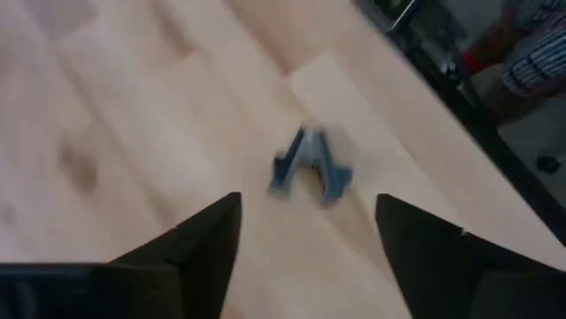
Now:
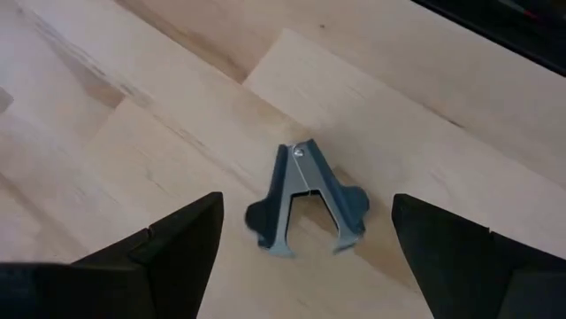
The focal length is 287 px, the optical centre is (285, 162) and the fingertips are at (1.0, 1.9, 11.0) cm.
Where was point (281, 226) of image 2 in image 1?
[287, 179]
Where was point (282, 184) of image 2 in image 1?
[294, 154]
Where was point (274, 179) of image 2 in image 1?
[291, 148]
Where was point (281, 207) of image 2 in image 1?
[291, 167]
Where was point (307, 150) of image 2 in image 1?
[318, 136]
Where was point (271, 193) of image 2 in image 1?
[287, 156]
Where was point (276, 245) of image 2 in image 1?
[281, 189]
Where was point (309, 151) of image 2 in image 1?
[320, 138]
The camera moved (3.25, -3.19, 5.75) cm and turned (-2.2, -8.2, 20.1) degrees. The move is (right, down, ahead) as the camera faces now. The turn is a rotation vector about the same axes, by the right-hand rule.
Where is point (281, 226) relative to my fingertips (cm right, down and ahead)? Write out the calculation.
Same point in image 1: (287, 179)
Lens distortion: small
Without the rotation = (287, 179) rotated by (2.2, 8.2, -20.1) degrees = (331, 159)
Parallax in y = 159 - 226 = -67 px
Pixels from centre = 159 - 162 = -3 px
Depth = (focal length · move down - pixels from centre · move ahead) / parallax = (287 · (-3.19) - (-3) · 5.75) / (-67) = (-915.53 - (-17.25)) / (-67) = -898.28 / (-67) = 13.4 cm
Right of the camera = (x - centre x) · depth / focal length = (281 - 285) · 13.4 / 287 = -0.2 cm
Down from the camera = (y - centre y) · depth / focal length = (226 - 162) · 13.4 / 287 = 3.0 cm
From the fingertips = (right, down, depth) - fingertips = (-0.2, 3.0, 13.4) - (1.0, 1.9, 11.0) = (-1.2, 1.1, 2.4) cm
Is that point where the fingertips would close? no
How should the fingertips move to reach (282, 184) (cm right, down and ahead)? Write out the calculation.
Same point in image 1: (294, 154)
Lens distortion: small
Without the rotation = (294, 154) rotated by (2.2, 8.2, -20.1) degrees = (329, 133)
Parallax in y = 133 - 184 = -51 px
Pixels from centre = 133 - 162 = -29 px
Depth = (focal length · move down - pixels from centre · move ahead) / parallax = (287 · (-3.19) - (-29) · 5.75) / (-51) = (-915.53 - (-166.75)) / (-51) = -748.78 / (-51) = 14.7 cm
Right of the camera = (x - centre x) · depth / focal length = (282 - 285) · 14.7 / 287 = -0.2 cm
Down from the camera = (y - centre y) · depth / focal length = (184 - 162) · 14.7 / 287 = 1.1 cm
From the fingertips = (right, down, depth) - fingertips = (-0.2, 1.1, 14.7) - (1.0, 1.9, 11.0) = (-1.2, -0.8, 3.7) cm
Is that point where the fingertips would close? no
